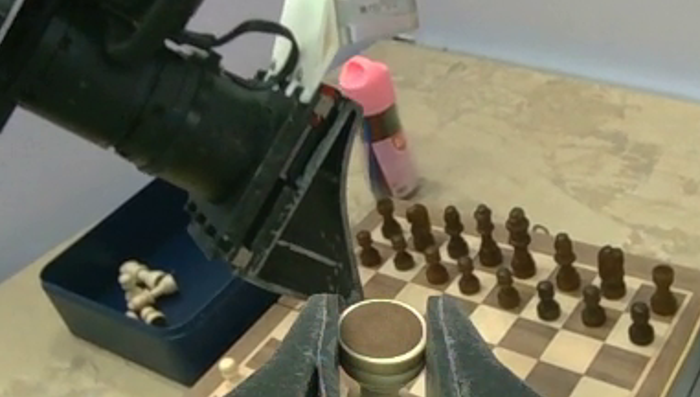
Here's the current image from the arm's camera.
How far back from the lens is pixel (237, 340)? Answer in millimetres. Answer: 585 millimeters.
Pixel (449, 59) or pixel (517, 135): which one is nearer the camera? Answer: Pixel (517, 135).
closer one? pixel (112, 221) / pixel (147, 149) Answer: Pixel (147, 149).
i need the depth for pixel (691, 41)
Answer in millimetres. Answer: 731 millimeters.
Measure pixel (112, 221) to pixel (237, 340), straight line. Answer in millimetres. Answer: 194 millimeters.
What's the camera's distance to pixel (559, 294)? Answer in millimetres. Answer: 534 millimeters.
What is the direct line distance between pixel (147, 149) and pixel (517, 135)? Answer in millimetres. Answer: 473 millimeters.
